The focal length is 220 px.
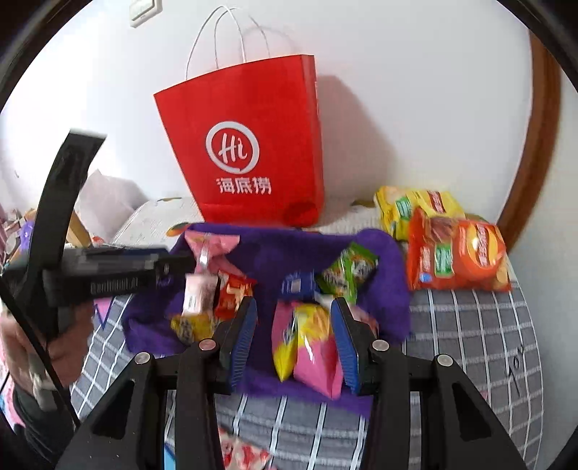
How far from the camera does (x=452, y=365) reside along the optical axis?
5.9 cm

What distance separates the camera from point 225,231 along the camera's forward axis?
35.0 cm

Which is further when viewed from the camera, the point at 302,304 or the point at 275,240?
the point at 275,240

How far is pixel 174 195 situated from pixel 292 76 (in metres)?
0.46

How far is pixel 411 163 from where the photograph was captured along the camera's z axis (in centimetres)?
36.5

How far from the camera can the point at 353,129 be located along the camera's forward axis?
0.35 metres

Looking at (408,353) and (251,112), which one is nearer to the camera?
(408,353)

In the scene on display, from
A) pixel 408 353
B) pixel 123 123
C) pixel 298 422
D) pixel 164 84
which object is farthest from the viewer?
pixel 123 123

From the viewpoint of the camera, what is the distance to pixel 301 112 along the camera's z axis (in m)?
0.23

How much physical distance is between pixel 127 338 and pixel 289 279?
0.26 metres

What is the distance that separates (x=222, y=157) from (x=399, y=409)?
337 mm

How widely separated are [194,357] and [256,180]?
288 mm

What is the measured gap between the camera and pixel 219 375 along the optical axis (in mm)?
65

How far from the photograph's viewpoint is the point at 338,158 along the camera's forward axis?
39.1 centimetres

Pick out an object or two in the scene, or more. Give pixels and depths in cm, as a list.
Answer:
- purple towel (267,250): 34.0 cm
- grey checked cloth (469,325): 21.5 cm
- red paper bag (249,152): 28.5 cm
- pink-and-yellow bag (310,347): 18.2 cm

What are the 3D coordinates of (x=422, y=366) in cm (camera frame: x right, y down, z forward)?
(5.0, 4.7, 6.6)

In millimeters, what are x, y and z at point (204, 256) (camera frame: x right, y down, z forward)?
(-118, 14, 278)

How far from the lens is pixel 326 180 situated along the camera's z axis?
16.79 inches
